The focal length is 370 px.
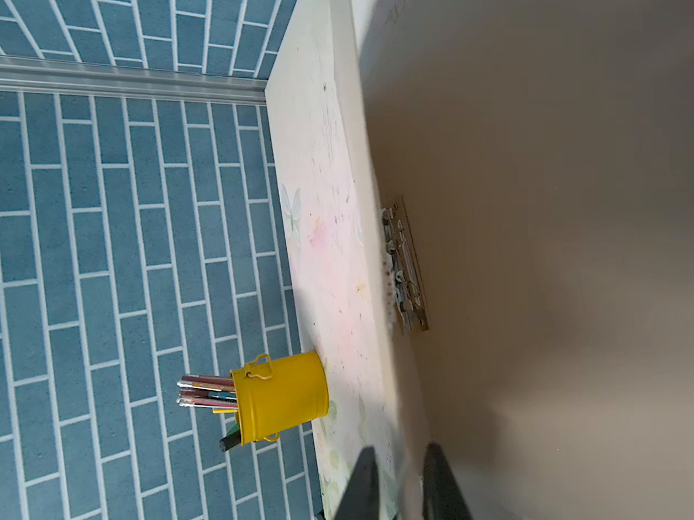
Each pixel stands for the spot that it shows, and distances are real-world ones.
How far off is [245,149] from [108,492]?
0.541 metres

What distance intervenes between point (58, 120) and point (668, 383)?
0.770 meters

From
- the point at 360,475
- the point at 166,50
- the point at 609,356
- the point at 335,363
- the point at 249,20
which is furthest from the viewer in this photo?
the point at 166,50

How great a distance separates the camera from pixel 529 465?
0.196 metres

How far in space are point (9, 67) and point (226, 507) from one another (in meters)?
0.693

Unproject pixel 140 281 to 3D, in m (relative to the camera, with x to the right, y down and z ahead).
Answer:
(-0.318, 0.032, 0.633)

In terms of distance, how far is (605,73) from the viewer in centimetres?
13.2

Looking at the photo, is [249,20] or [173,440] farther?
[173,440]

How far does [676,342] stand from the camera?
121 millimetres

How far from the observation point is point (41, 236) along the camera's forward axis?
0.594 m

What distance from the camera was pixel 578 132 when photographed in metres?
0.146

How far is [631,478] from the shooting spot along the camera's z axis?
143mm

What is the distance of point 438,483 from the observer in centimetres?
7.7

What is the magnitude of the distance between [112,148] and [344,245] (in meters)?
0.451

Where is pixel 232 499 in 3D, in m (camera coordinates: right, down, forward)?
(-0.184, 0.371, 0.654)

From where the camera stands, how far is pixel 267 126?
0.725m

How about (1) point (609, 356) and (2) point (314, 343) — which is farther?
(2) point (314, 343)
